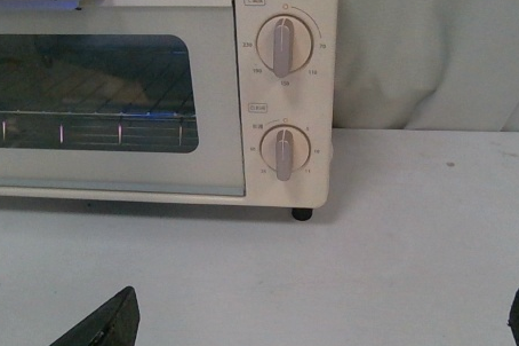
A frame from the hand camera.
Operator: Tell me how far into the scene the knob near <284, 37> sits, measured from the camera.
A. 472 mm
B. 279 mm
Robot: B
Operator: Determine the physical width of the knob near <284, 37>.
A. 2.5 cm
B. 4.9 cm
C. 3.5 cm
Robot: C
